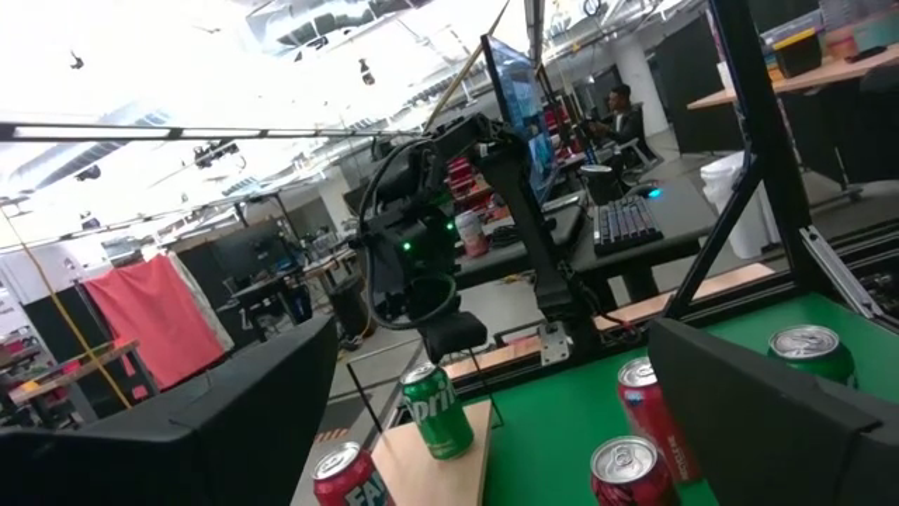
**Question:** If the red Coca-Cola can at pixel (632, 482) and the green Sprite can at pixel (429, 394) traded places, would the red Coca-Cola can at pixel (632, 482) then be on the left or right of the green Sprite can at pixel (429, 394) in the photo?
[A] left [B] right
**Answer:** [A] left

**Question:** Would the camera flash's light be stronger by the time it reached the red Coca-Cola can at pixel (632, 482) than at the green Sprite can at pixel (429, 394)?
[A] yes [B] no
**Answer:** [A] yes

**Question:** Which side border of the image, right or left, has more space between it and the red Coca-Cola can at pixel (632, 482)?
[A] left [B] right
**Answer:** [A] left

